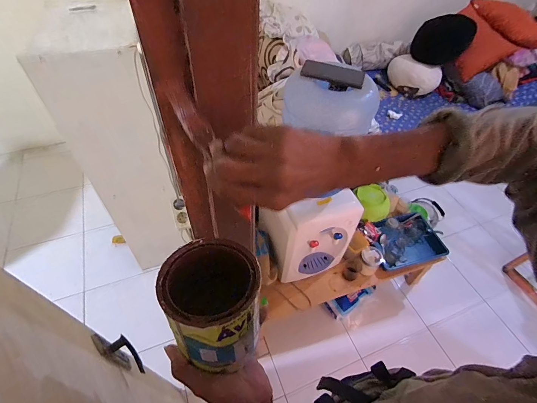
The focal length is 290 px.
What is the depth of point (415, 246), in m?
1.38
